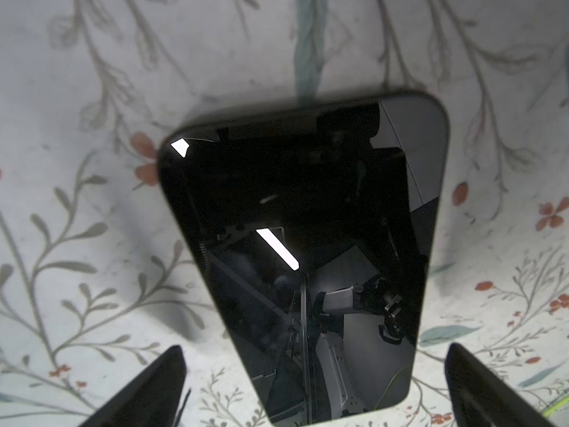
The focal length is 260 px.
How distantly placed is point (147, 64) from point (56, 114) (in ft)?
0.08

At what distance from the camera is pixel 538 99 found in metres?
0.07

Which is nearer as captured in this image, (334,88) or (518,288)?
(334,88)

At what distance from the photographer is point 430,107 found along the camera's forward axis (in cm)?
6.7

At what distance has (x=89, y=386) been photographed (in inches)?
4.72

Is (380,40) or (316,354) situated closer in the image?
(380,40)

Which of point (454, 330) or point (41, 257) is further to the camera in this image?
point (454, 330)

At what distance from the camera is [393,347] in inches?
4.64

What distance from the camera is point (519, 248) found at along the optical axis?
0.309 ft

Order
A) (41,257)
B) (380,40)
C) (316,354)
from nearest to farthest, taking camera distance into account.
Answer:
(380,40), (41,257), (316,354)

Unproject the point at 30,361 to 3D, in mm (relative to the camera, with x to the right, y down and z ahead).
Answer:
(-93, 51, 110)

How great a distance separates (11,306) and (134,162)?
0.07 meters

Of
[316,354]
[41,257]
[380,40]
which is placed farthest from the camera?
[316,354]

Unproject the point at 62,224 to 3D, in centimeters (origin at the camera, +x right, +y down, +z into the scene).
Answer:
(-6.1, 0.3, 8.1)

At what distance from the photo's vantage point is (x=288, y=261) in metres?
0.09

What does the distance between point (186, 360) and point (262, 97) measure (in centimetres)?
10.4

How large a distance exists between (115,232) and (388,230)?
0.08 meters

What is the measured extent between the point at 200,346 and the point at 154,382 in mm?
28

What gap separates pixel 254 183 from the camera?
0.246ft

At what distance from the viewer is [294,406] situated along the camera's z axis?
0.14 metres

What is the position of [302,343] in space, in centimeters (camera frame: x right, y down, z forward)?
(0.8, 5.1, 11.2)

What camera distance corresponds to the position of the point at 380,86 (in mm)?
63

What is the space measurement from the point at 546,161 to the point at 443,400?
5.63 inches
